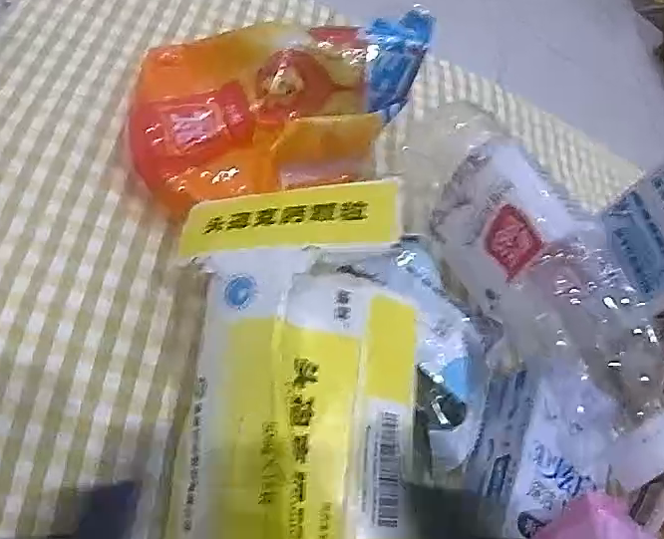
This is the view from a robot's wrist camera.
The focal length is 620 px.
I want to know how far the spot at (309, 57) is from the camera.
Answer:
The spot at (309, 57) lies at roughly 20.9 centimeters from the camera.
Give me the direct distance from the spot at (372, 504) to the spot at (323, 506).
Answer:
The distance of the spot at (372, 504) from the spot at (323, 506) is about 1.5 centimeters.
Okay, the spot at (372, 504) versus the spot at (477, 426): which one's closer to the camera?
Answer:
Of the spot at (477, 426) and the spot at (372, 504), the one nearer the lens is the spot at (372, 504).
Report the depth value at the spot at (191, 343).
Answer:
The distance from the camera to the spot at (191, 343) is 20.6 centimeters.
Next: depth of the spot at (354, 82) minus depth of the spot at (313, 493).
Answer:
Depth-wise, the spot at (354, 82) exceeds the spot at (313, 493) by 5.7 centimeters.
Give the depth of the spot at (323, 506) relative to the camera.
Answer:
Relative to the camera, the spot at (323, 506) sits at a depth of 15.2 centimeters.
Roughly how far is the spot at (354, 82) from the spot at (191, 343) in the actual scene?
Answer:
The segment joining the spot at (354, 82) and the spot at (191, 343) has a length of 10.7 centimeters.
